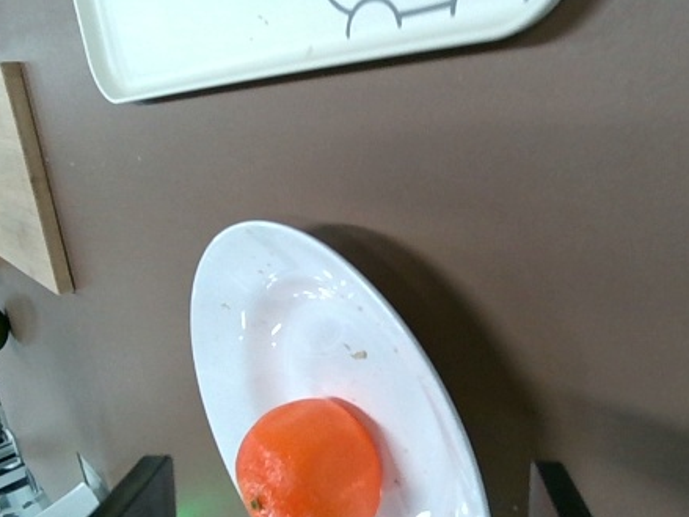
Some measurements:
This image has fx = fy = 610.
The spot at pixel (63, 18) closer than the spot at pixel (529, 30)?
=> No.
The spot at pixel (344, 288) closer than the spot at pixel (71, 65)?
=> Yes.
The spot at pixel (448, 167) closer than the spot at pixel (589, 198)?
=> No.
